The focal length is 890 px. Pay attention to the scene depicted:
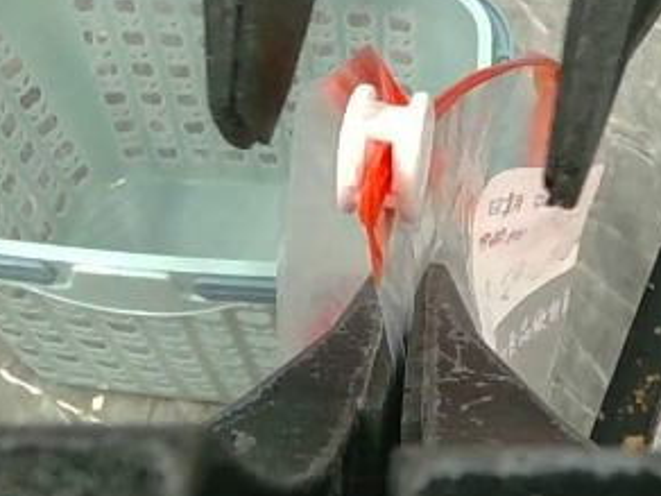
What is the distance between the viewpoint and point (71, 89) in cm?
54.3

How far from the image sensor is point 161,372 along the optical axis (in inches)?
18.48

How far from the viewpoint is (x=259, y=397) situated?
10.0 cm

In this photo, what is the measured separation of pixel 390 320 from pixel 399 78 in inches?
15.75

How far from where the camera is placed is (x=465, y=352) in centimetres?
11.4

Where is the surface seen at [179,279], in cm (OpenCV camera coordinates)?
(-5.8, 1.2, 36.2)

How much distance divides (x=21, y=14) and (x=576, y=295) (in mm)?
352

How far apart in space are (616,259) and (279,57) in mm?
449

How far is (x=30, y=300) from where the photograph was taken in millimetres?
420

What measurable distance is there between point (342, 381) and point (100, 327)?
0.34 meters

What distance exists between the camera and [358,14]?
0.47 metres

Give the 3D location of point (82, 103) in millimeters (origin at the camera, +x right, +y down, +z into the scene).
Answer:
(-148, -88, 554)

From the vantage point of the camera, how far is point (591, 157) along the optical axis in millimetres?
113

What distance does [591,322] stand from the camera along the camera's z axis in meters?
0.52

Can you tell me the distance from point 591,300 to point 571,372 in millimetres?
51

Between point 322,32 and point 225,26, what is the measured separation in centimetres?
37.5

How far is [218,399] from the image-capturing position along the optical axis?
0.50 metres

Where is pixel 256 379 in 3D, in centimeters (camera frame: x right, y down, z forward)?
(-3.5, 6.5, 46.0)
